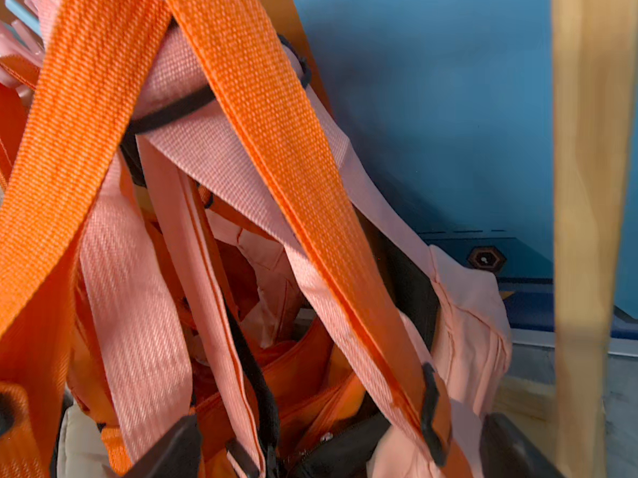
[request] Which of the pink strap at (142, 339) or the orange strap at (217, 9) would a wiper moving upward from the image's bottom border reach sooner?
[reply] the pink strap
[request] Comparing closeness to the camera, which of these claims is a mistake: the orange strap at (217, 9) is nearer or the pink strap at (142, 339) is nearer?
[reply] the pink strap is nearer
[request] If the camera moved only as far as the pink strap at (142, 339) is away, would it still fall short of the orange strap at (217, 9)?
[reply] no
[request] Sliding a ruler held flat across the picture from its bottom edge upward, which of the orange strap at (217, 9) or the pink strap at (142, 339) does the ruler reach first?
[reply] the pink strap
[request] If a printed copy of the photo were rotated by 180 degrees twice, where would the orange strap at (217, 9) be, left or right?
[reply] left
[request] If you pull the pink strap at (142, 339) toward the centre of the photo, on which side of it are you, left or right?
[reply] right
